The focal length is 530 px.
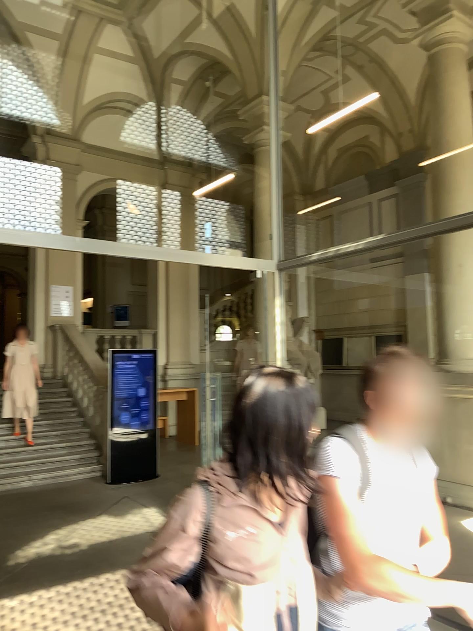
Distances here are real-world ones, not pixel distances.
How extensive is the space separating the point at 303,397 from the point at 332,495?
28 cm

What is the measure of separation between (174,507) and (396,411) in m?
0.69

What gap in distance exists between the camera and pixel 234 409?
136 cm

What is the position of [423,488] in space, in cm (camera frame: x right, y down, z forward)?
(59, 56, 163)

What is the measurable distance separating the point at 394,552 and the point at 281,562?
0.43 m

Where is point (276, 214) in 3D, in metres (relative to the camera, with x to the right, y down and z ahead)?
(0.29, -0.68, 3.82)

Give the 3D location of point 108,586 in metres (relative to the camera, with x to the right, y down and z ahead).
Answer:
(-0.93, 2.03, 3.84)

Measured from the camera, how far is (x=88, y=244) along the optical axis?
3.04 metres

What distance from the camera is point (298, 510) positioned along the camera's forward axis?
1.35 meters

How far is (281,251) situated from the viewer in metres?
3.80

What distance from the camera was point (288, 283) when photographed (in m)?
3.79

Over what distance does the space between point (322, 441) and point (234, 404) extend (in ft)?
1.46

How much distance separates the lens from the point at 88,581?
155 inches

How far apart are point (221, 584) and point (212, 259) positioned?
2.52m

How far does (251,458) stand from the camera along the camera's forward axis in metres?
1.30

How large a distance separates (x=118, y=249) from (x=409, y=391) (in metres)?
2.05

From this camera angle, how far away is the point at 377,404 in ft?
5.13

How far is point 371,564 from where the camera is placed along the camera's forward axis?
1370mm
